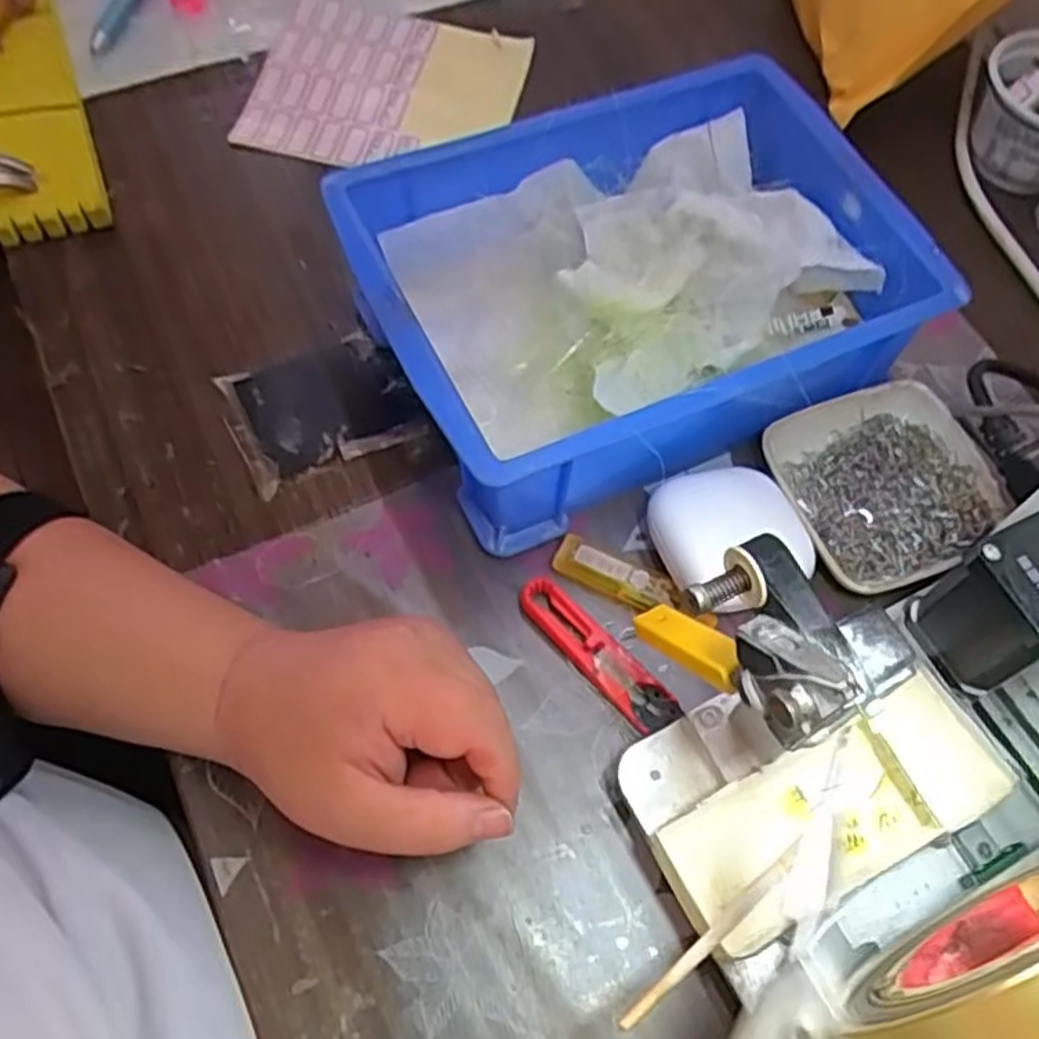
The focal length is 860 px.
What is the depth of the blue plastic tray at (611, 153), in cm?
41.2
